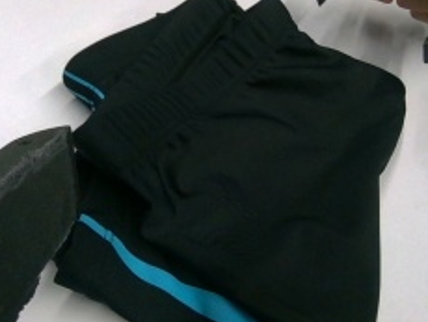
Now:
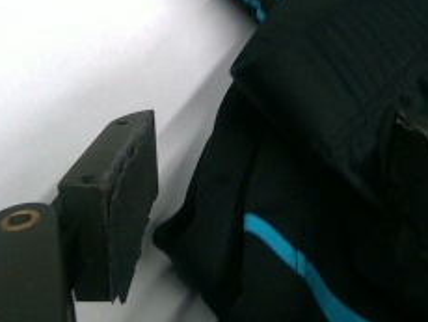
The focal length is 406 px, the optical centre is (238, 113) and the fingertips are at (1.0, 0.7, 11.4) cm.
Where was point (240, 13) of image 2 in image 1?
[89, 110]
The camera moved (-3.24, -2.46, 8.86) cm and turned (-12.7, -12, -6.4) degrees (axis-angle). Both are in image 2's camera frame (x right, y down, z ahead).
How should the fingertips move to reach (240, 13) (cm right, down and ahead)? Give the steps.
Match in image 1: (89, 110)
Lens distortion: small
Corrected for the turn = (89, 110) rotated by (12.7, 12, 6.4) degrees = (183, 9)
Shift in x = 183 - 240 = -57 px
Pixels from centre = 183 - 238 = -55 px
Depth = (focal length * move right - pixels from centre * move ahead) / shift = (406 * (-3.24) - (-55) * 8.86) / (-57) = (-1315.44 - (-487.3)) / (-57) = -828.14 / (-57) = 14.5 cm
Right of the camera = (x - centre x) * depth / focal length = (240 - 238) * 14.5 / 406 = 0.1 cm
Down from the camera = (y - centre y) * depth / focal length = (13 - 113) * 14.5 / 406 = -3.6 cm
From the fingertips = (right, down, depth) - fingertips = (0.1, -3.6, 14.5) - (1.0, 0.7, 11.4) = (-0.9, -4.3, 3.1) cm
If I closed now, would that point be between the fingertips? no
